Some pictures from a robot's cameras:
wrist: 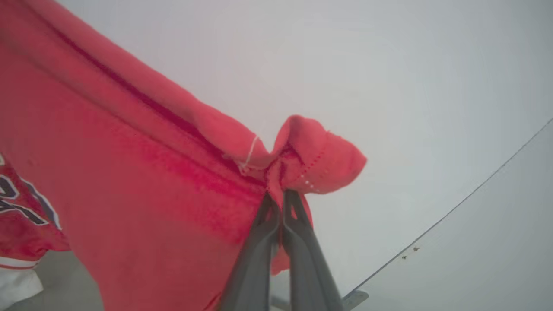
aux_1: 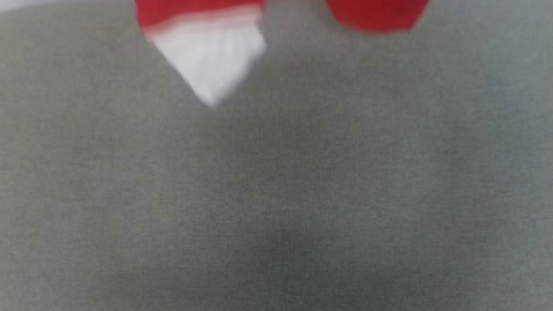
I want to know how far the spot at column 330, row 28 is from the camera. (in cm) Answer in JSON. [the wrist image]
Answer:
{"result_cm": 38.7}
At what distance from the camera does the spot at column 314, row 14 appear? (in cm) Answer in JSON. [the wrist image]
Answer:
{"result_cm": 38.5}
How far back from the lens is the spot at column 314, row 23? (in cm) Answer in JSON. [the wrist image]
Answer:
{"result_cm": 38.6}
